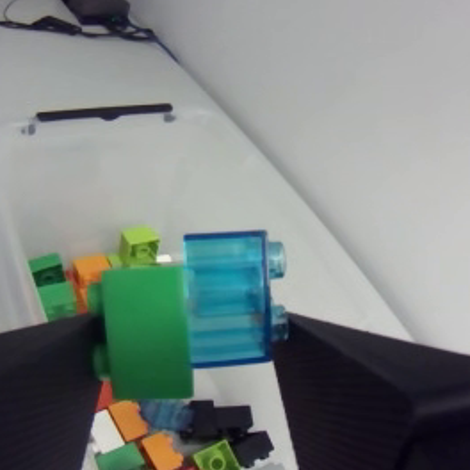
Q1. For my lab report, what is the width of the translucent blue brick at pixel (x=234, y=262), in centimetres? Just the number.
A1. 2.2

Q2. What's the camera depth reading for the orange brick at pixel (x=130, y=422), in centimetres? Just the number.
A2. 27.2

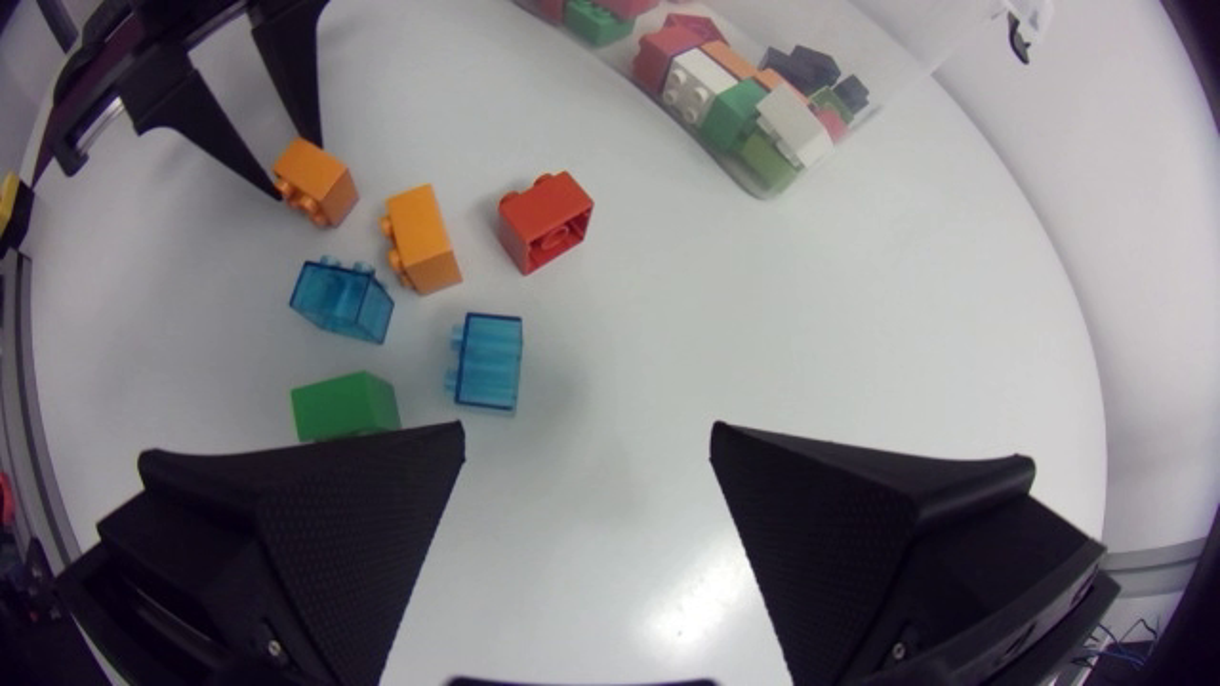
Q3. What's the camera depth reading for the orange brick at pixel (x=315, y=183), in centimetres? Just the number.
A3. 14.4

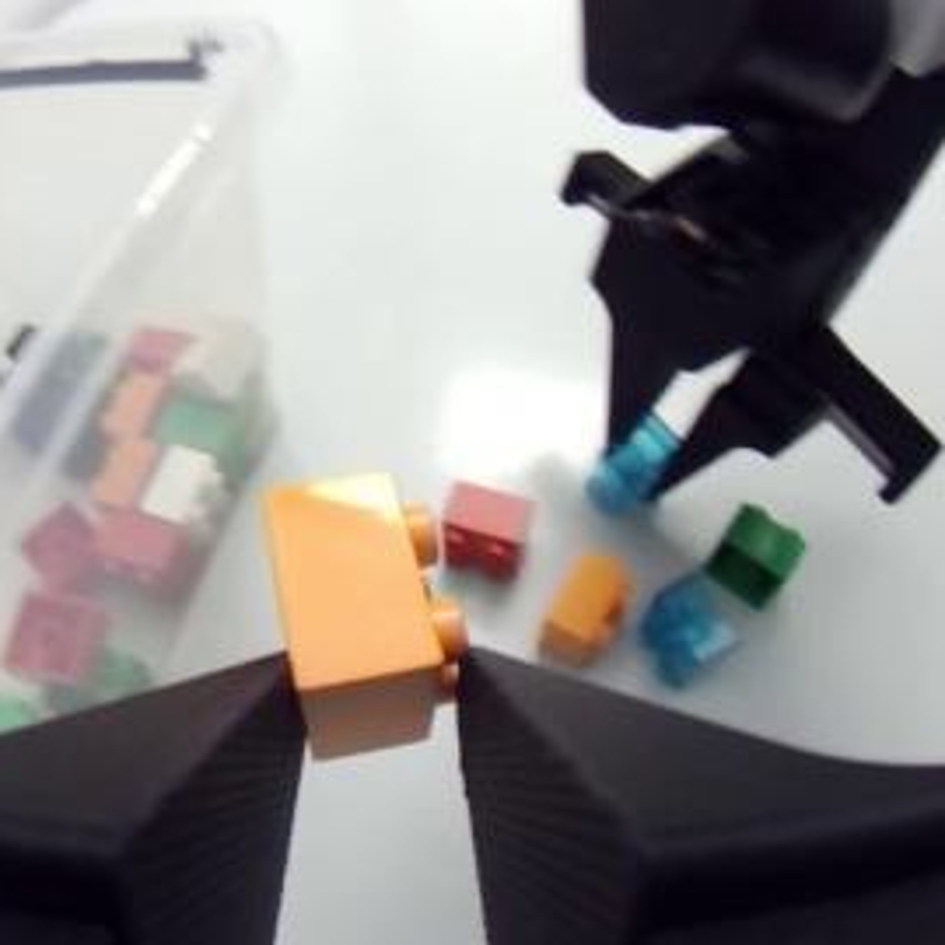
Q4. What's the camera depth reading for the blue brick at pixel (x=628, y=474), in centimetres? Just the number.
A4. 29.9

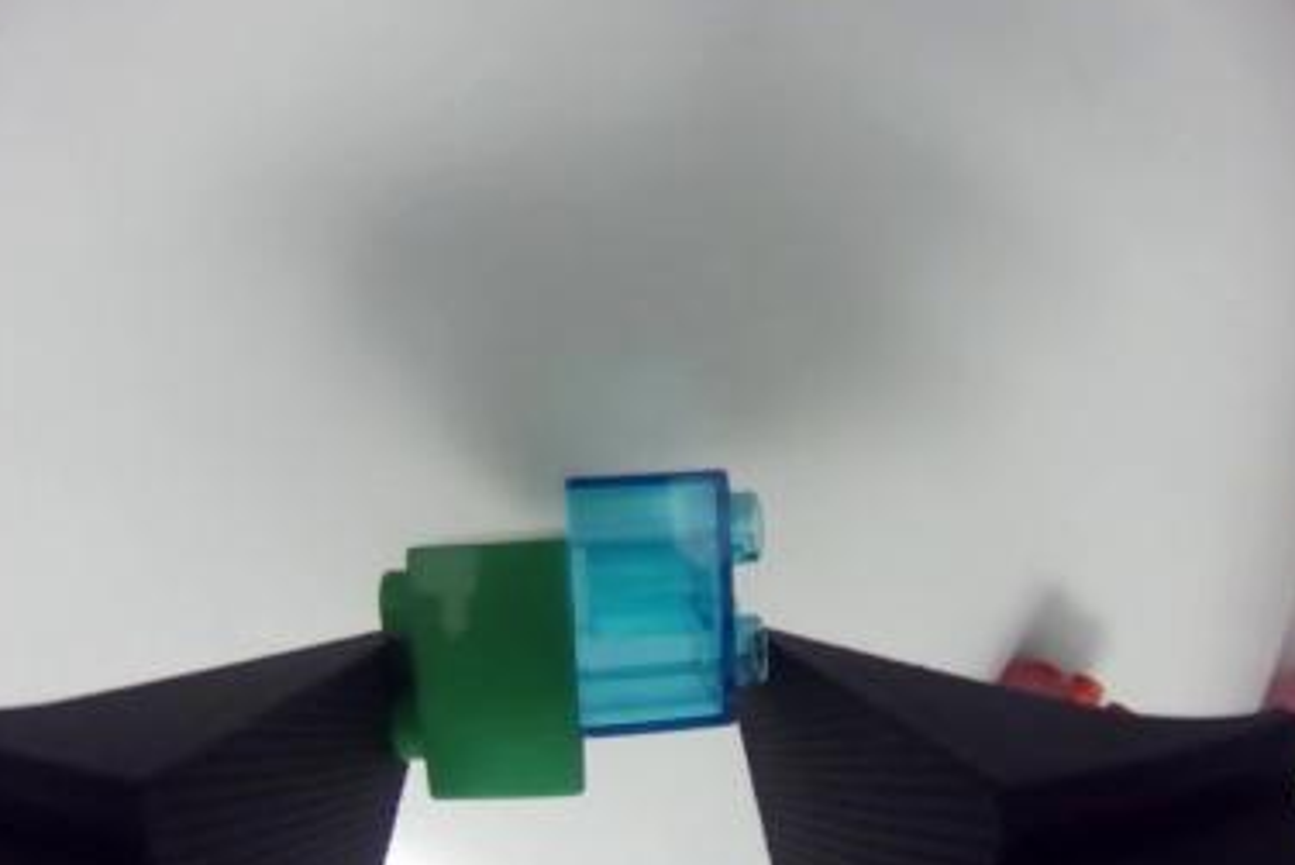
Q5. What's the camera depth reading for the translucent blue brick at pixel (x=662, y=532), in centimetres? Just the number.
A5. 10.9

